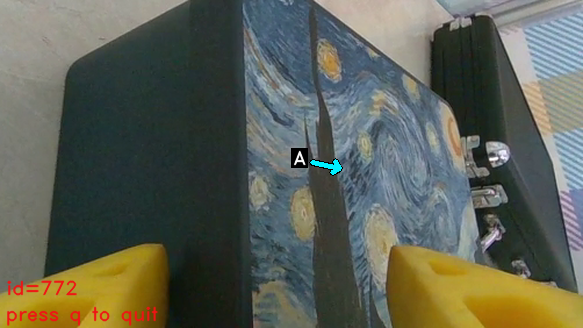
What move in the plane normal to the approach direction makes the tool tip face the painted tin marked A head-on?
right by 1.7 cm / up by 0.3 cm

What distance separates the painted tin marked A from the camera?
12.1 cm

